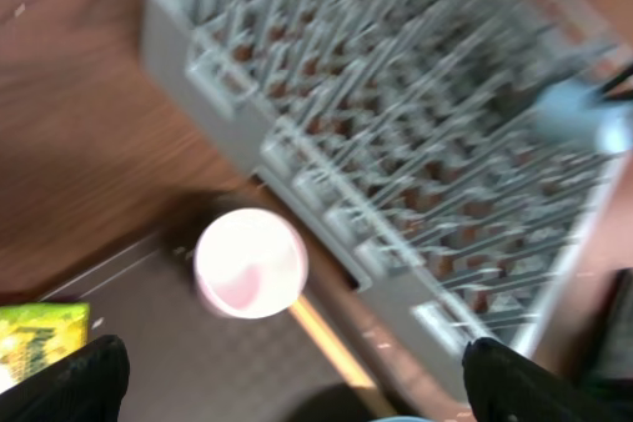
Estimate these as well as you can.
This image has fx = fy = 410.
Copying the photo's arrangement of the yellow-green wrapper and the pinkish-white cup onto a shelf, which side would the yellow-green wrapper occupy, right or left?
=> Left
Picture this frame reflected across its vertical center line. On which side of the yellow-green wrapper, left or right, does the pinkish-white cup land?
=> Left
